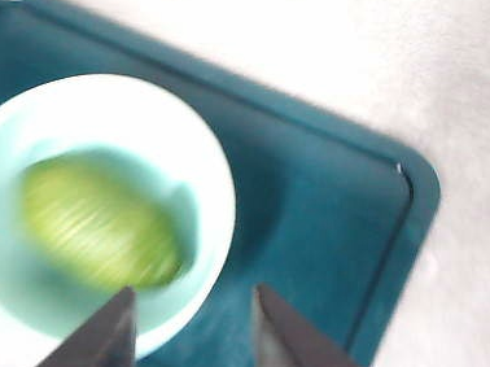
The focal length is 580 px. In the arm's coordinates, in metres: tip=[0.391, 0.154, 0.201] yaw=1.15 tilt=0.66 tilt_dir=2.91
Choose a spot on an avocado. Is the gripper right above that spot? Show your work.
Avocado: pixel (101, 222)
Where the gripper would land: (240, 320)
Offset right in the picture: about -0.053 m
Offset up in the picture: about 0.039 m
Picture right, in the arm's axes = (cos(yaw), sin(yaw)) = (cos(1.15), sin(1.15)) = (0.408, 0.913)
Picture up, in the arm's axes = (-sin(yaw), cos(yaw)) = (-0.913, 0.408)
Move = offset right * picture right + offset up * picture up = -0.053 * (0.408, 0.913) + 0.039 * (-0.913, 0.408) = (-0.057, -0.032) m
New position = tip + move = (0.391, 0.154) + (-0.057, -0.032) = (0.334, 0.122) m
Distance to move = sqrt((-0.057)^2 + (-0.032)^2) = 0.065 m
Lined up (within 0.02 m)? 0.065 >= 0.02, so no
